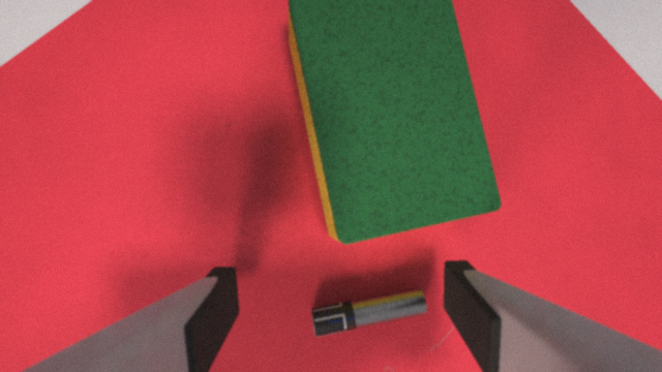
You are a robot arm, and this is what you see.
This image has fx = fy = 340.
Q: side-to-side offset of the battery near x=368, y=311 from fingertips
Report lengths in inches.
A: 0.4 inches right
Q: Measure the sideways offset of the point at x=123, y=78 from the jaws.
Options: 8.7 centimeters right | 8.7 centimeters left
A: 8.7 centimeters left
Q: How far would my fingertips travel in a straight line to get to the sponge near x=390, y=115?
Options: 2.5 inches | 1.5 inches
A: 2.5 inches
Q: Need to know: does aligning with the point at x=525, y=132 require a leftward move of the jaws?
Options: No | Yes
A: No
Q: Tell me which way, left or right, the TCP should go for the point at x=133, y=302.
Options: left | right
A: left
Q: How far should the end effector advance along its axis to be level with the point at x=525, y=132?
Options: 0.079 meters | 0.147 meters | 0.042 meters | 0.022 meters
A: 0.042 meters
